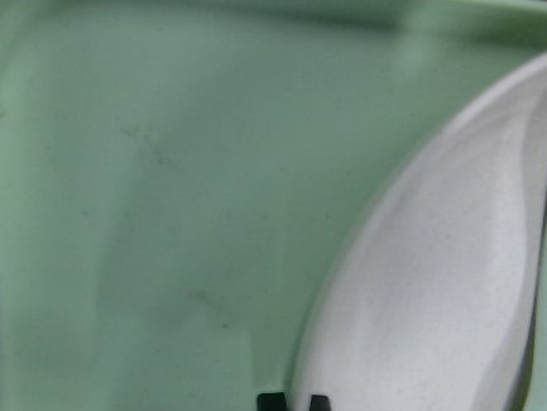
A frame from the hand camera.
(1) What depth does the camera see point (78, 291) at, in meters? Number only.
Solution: 0.149
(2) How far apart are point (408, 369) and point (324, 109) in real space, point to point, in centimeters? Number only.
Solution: 8.5
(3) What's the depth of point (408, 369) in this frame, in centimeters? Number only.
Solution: 18.4
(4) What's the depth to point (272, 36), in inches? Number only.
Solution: 6.3
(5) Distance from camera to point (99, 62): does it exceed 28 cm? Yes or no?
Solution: no
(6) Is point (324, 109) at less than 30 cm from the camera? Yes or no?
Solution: yes
